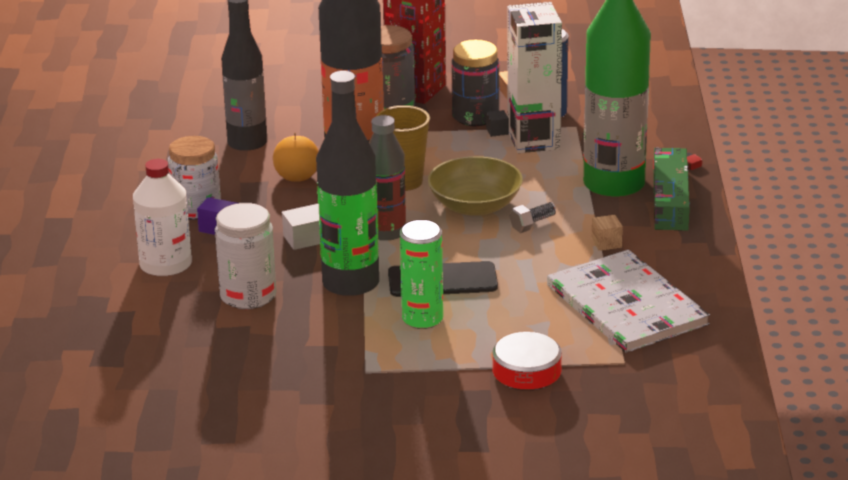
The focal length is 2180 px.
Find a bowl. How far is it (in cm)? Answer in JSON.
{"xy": [475, 184], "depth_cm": 308.1}
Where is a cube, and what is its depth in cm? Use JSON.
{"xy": [606, 232], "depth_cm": 292.5}
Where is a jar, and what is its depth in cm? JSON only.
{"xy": [195, 170], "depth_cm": 298.7}
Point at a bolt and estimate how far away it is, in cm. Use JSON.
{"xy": [530, 216], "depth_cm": 297.1}
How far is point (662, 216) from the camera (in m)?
2.97
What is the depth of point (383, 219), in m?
2.95
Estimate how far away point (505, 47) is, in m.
3.49
